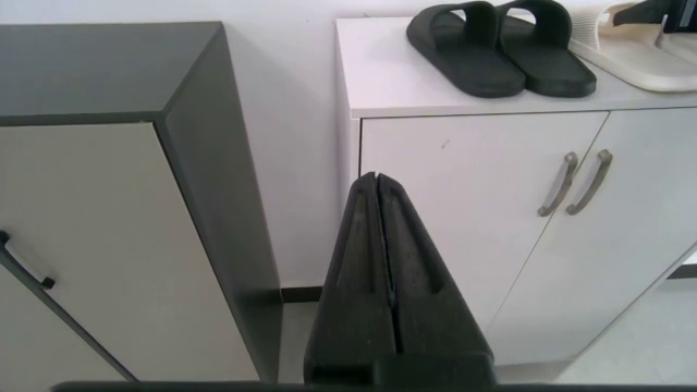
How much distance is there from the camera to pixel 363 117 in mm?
381

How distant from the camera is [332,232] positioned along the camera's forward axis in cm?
99.2

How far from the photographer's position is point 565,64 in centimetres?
41.8

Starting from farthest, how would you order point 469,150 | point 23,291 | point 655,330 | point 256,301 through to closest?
point 655,330 > point 256,301 > point 23,291 > point 469,150

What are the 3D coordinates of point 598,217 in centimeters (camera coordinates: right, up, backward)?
(36.5, -2.3, -51.4)

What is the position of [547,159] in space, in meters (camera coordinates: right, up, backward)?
(0.244, 0.051, -0.433)

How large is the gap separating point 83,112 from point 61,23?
0.36m

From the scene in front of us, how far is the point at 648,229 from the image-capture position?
1.772ft

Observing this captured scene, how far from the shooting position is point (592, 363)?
1.02 meters

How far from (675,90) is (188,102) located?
58.3 centimetres

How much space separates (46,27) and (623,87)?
2.807 feet

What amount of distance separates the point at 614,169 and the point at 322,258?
2.542ft

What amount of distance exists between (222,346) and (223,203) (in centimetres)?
32.6

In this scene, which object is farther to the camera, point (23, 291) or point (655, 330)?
point (655, 330)

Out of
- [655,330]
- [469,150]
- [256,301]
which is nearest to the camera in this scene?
[469,150]

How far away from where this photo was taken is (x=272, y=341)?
949mm

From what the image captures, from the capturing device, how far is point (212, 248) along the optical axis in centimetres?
54.7

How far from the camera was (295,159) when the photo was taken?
828 mm

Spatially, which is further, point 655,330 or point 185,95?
point 655,330

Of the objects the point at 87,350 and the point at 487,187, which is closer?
the point at 487,187

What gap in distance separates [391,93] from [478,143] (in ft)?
0.38

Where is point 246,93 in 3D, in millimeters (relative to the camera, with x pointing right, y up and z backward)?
(-205, 219, -717)

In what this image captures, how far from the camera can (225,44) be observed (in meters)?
0.64
